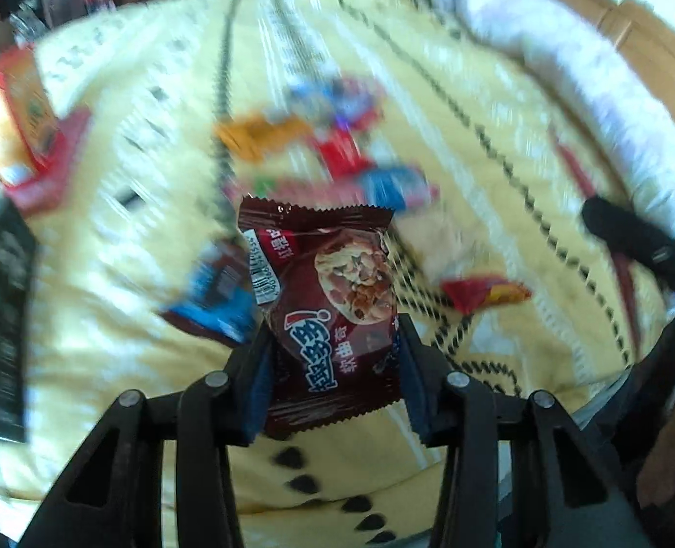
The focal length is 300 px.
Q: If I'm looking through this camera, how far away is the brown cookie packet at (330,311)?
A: 3.6 inches.
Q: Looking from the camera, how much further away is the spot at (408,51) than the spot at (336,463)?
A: 12.1 inches.
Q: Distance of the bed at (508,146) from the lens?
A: 13.6 inches.
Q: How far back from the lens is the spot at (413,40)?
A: 19.1 inches.
